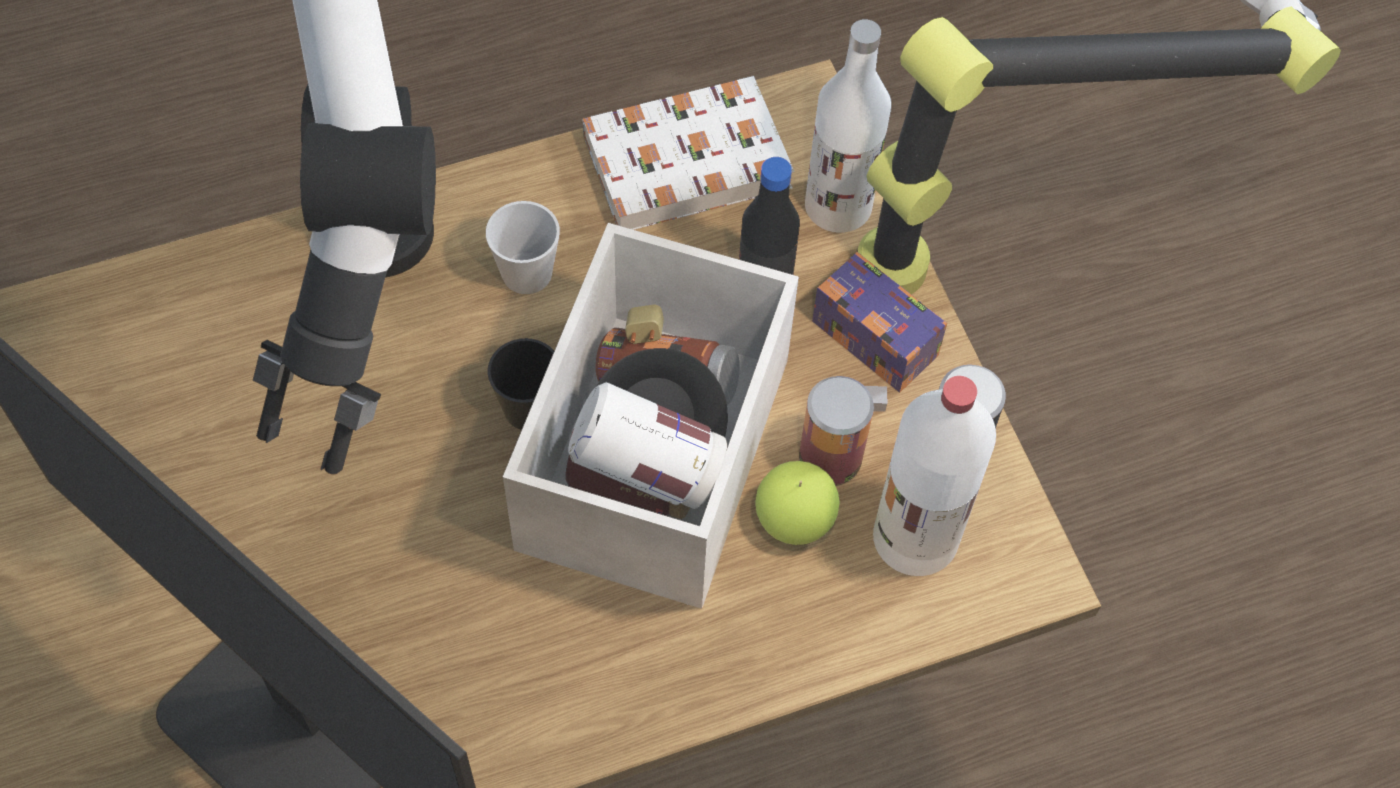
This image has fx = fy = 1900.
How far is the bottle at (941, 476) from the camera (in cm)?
173.5
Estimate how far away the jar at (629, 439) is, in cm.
178.7
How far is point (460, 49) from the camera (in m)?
3.219
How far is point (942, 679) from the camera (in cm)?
270.1
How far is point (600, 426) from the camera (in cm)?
174.4
